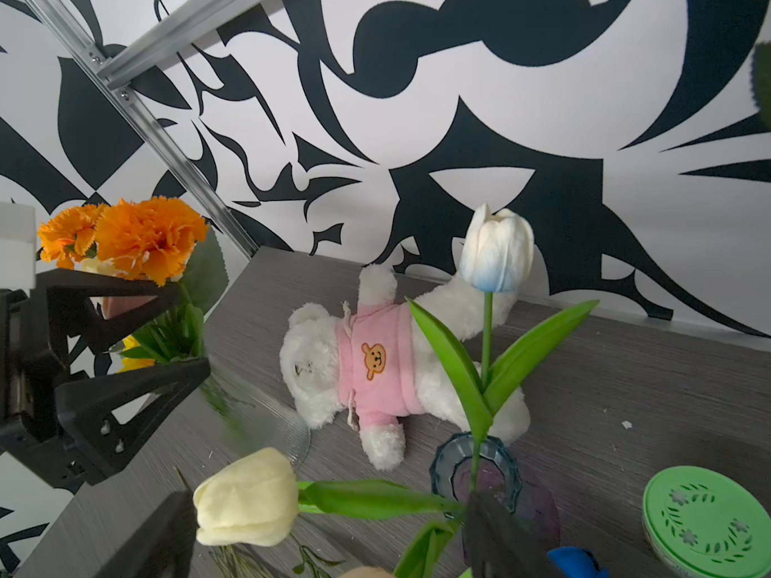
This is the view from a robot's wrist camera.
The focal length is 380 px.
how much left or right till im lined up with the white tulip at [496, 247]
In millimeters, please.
79 mm to the right
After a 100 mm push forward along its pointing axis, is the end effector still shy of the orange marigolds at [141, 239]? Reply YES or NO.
YES
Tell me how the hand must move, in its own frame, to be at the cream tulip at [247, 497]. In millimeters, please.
41 mm to the left, 48 mm down, 39 mm forward
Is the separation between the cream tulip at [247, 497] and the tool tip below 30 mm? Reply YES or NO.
NO
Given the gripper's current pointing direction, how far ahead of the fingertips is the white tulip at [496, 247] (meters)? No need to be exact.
about 0.13 m
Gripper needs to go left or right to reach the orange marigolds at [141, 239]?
left
